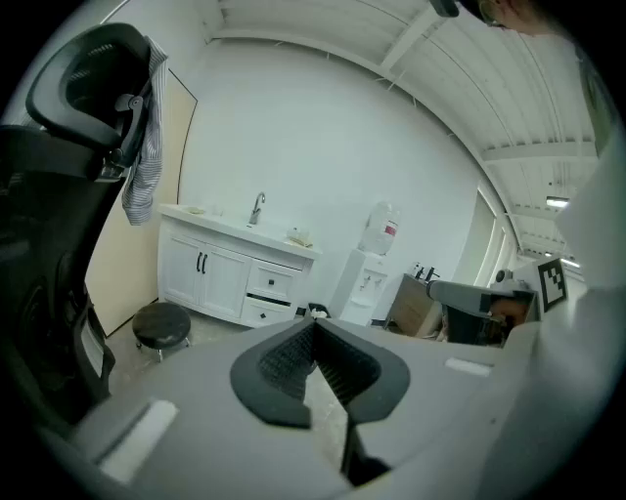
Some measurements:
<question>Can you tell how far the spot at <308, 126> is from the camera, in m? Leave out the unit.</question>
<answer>1.047</answer>
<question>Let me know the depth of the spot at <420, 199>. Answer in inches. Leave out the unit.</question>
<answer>54.1</answer>
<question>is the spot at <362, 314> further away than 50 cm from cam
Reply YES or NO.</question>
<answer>YES</answer>
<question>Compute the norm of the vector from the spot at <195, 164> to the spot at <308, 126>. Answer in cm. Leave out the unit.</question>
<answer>103.2</answer>
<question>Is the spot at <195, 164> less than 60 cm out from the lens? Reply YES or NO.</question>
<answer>NO</answer>
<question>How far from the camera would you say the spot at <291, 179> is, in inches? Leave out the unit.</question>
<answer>44.9</answer>
